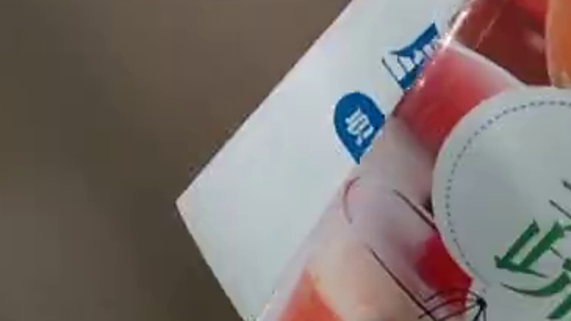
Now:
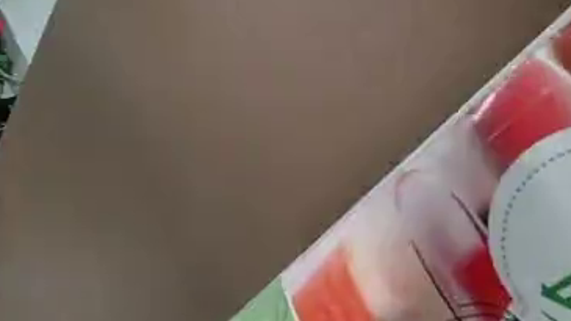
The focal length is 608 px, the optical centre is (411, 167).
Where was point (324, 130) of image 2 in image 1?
[278, 4]
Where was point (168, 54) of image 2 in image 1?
out of view
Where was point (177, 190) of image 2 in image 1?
[124, 87]
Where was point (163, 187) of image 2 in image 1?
[109, 86]
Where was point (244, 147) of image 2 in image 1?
[194, 33]
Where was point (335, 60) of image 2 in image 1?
out of view
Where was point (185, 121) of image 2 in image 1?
[130, 11]
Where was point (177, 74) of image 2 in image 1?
out of view
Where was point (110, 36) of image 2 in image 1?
out of view
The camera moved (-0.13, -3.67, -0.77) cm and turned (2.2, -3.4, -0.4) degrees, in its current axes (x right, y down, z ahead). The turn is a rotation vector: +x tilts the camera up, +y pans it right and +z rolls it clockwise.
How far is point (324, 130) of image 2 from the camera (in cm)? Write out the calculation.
Match in image 1: (278, 4)
Lens distortion: small
Without the rotation = (278, 4) rotated by (-2.2, 3.4, 0.4) degrees = (317, 30)
Shift in y = 30 - 130 = -100 px
Pixels from centre = 30 - 167 = -137 px
Depth = (focal length × move down - pixels from centre × move ahead) / shift = (608 × (-3.67) - (-137) × (-0.77)) / (-100) = (-2231.36 - 105.49) / (-100) = -2336.85 / (-100) = 23.4 cm
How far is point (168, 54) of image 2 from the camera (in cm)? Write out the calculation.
Match in image 1: out of view, so can't triangulate
Estimated depth ≈ 28.3 cm
